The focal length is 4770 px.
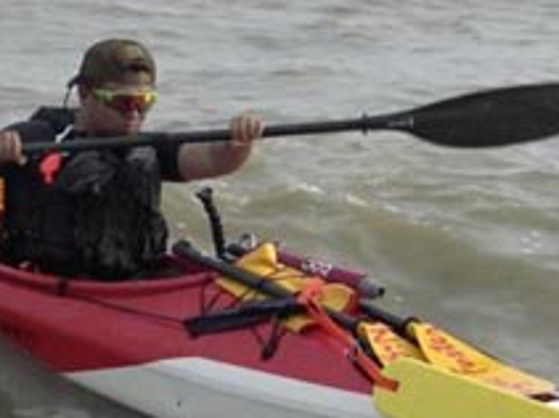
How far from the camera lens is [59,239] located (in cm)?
1465

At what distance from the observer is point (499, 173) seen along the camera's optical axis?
21166 mm

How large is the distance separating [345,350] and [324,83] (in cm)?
1151

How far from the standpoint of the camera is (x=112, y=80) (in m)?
14.0

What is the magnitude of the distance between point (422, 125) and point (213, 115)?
8.54 m

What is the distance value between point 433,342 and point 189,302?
0.96 m

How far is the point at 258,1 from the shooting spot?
29519mm

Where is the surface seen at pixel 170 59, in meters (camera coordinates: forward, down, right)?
(25.87, -0.81, -0.59)

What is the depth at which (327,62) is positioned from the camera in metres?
26.1

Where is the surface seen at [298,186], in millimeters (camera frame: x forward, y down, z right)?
(20030, -94, 78)

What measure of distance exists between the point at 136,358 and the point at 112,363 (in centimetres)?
18

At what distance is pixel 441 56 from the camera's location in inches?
1052

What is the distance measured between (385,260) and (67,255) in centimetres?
404

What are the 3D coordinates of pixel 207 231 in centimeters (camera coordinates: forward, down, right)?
(1891, 9, -28)

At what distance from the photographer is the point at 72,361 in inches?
578

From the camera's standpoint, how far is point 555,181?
21.0 meters

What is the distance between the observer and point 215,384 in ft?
45.6

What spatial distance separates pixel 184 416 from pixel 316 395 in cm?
74
